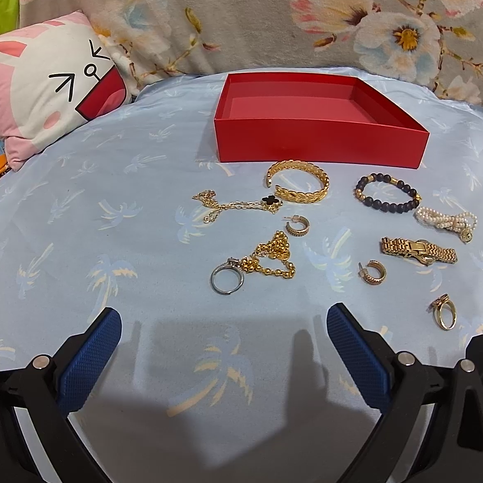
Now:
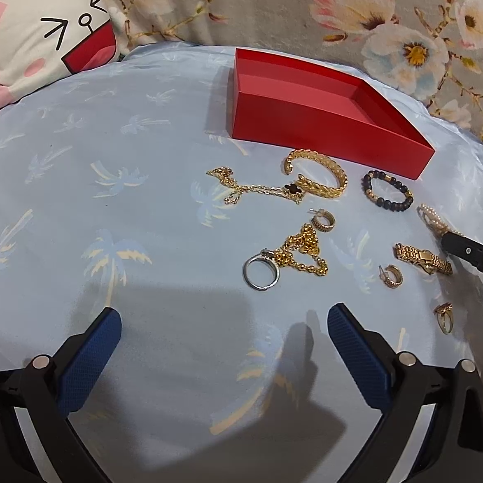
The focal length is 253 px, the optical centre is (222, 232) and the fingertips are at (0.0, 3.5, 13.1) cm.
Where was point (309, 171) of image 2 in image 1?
[291, 181]
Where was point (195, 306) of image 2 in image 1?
[167, 309]
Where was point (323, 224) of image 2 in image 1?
[296, 229]
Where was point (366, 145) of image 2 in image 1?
[357, 144]
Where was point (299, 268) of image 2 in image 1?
[265, 272]
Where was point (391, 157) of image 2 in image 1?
[385, 151]
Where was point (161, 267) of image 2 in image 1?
[144, 279]
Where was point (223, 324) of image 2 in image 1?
[188, 324]
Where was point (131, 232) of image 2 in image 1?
[124, 254]
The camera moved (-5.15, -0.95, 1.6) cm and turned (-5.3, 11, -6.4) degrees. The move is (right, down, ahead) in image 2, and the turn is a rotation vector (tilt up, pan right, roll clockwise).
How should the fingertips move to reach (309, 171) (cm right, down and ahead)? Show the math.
In image 1: (291, 181)
Lens distortion: small
With the camera's turn undone = (291, 181) rotated by (5.3, -11, 6.4) degrees = (248, 164)
Disparity in x = 248 - 309 = -61 px
Pixels from centre = 248 - 222 = 26 px
Depth = (focal length * move right - pixels from centre * move ahead) / disparity = (253 * (-5.15) - 26 * 1.6) / (-61) = (-1302.95 - 41.6) / (-61) = -1344.55 / (-61) = 22.0 cm
Right of the camera ≈ 8.1 cm
Down from the camera ≈ -5.6 cm
From the fingertips = (right, down, depth) - fingertips = (8.1, -5.6, 22.0) - (0.0, 3.5, 13.1) = (8.1, -9.1, 8.9) cm
Between the fingers? no
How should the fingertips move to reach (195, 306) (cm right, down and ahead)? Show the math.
In image 1: (167, 309)
Lens distortion: small
With the camera's turn undone = (167, 309) rotated by (5.3, -11, 6.4) degrees = (108, 279)
Disparity in x = 108 - 195 = -87 px
Pixels from centre = 108 - 222 = -114 px
Depth = (focal length * move right - pixels from centre * move ahead) / disparity = (253 * (-5.15) - (-114) * 1.6) / (-87) = (-1302.95 - (-182.4)) / (-87) = -1120.55 / (-87) = 12.9 cm
Right of the camera = (x - centre x) * depth / focal length = (195 - 222) * 12.9 / 253 = -1.4 cm
Down from the camera = (y - centre y) * depth / focal length = (306 - 232) * 12.9 / 253 = 3.8 cm
From the fingertips = (right, down, depth) - fingertips = (-1.4, 3.8, 12.9) - (0.0, 3.5, 13.1) = (-1.4, 0.3, -0.2) cm
Between the fingers? yes
